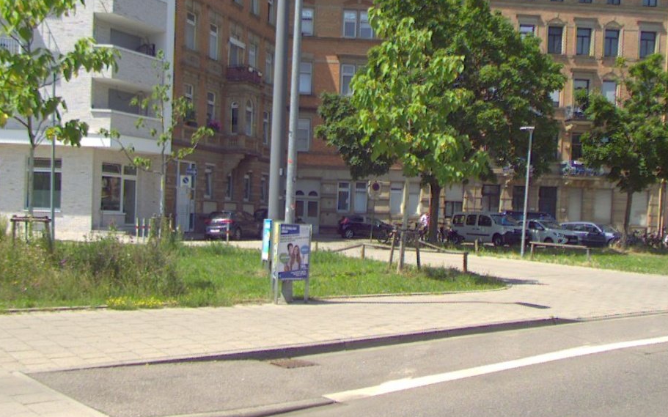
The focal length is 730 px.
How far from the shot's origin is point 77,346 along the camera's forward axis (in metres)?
7.42

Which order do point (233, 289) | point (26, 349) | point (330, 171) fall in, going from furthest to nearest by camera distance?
point (330, 171)
point (233, 289)
point (26, 349)

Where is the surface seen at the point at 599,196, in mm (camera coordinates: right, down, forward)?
(17790, -766, 50713)

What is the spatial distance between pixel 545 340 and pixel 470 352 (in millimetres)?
1665

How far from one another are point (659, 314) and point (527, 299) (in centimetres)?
232

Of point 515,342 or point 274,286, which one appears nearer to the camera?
point 515,342

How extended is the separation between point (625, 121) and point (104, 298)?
2958 cm

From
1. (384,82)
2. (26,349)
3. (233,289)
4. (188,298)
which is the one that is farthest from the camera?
(384,82)

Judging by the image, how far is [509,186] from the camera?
49694 mm

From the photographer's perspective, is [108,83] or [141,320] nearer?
[141,320]

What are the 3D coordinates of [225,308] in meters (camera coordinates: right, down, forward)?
(-1.58, 1.40, 10.41)

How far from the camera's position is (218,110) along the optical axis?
40257 millimetres

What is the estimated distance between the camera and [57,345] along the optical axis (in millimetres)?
7410

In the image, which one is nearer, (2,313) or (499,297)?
(2,313)

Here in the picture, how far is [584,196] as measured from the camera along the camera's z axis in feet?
166

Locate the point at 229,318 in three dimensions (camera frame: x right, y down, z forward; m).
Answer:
(-1.42, 1.44, 9.76)

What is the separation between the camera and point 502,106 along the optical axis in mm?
29957

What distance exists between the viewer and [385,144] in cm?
1833

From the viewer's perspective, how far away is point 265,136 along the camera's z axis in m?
47.0

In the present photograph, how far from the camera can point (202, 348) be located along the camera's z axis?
7.82m

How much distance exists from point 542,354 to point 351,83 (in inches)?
416

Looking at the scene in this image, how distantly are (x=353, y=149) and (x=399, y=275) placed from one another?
17.0 m

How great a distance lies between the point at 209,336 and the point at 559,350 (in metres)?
4.35
